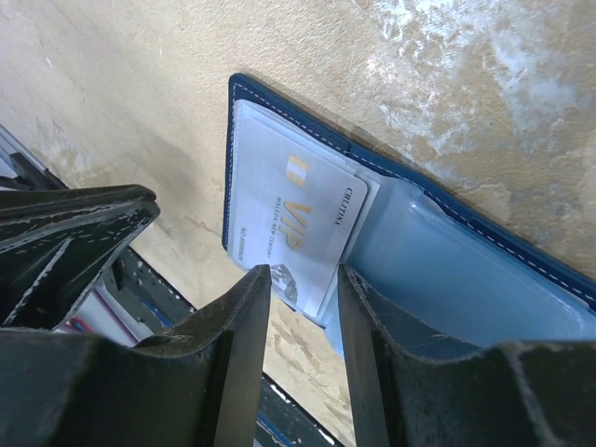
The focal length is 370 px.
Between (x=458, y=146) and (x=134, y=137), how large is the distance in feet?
0.636

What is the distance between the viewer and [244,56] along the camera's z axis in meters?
0.137

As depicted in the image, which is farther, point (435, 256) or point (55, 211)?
point (55, 211)

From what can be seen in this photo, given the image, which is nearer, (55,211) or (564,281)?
(564,281)

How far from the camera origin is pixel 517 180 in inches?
3.82

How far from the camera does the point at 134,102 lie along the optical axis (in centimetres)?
20.4

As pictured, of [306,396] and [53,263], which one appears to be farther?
[306,396]

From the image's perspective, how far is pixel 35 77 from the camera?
0.280 m

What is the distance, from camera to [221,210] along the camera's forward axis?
0.200 meters

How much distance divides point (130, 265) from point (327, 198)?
0.915 feet

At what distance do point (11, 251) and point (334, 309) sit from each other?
0.440 ft

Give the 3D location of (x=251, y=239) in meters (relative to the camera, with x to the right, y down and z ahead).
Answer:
(-0.025, 0.005, 0.173)

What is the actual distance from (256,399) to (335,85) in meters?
0.104

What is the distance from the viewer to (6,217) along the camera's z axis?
0.143 meters

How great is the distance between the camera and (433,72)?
0.098 m

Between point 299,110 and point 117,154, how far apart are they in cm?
17.7

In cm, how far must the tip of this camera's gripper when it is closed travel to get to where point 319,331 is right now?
5.8

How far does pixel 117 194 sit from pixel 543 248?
0.533 feet

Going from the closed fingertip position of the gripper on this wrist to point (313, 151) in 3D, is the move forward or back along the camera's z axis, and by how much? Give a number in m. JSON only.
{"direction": "back", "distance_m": 0.025}

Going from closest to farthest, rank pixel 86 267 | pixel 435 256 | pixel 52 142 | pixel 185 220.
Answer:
pixel 435 256
pixel 86 267
pixel 185 220
pixel 52 142

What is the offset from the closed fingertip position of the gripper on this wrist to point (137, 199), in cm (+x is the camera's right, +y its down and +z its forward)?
(-7.4, -3.1, 1.4)

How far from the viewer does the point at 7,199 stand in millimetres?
147

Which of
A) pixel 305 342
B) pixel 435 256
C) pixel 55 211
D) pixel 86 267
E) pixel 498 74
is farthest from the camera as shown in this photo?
pixel 305 342

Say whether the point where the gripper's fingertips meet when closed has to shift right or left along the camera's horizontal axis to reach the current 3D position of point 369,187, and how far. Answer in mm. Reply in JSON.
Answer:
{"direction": "right", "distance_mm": 22}

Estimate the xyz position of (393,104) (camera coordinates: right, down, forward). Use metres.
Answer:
(0.026, -0.037, 0.109)

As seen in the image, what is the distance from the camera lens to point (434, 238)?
0.111 meters

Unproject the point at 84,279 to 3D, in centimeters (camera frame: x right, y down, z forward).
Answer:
(-10.5, 2.4, 17.3)
